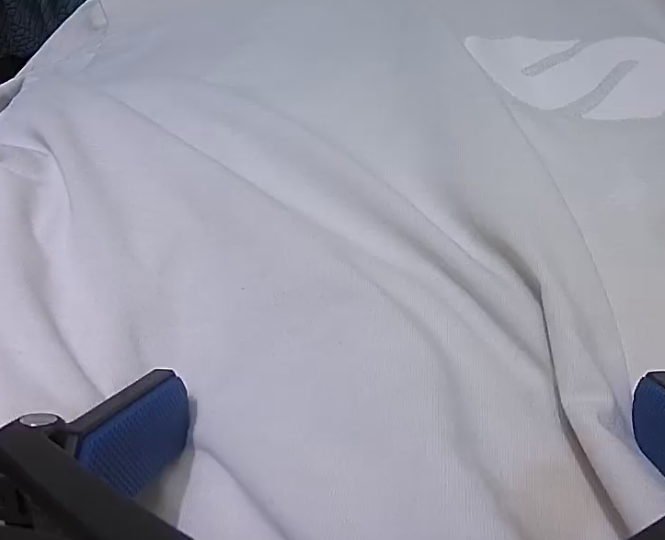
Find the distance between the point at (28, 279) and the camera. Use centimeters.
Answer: 17.5 cm.
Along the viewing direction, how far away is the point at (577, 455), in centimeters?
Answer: 13.0 cm.
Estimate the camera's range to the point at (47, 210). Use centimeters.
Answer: 19.7 cm.
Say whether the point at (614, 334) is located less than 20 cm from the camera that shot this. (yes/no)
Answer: Yes.
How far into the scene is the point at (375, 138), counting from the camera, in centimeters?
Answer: 22.0 cm.
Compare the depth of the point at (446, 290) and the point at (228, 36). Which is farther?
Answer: The point at (228, 36).
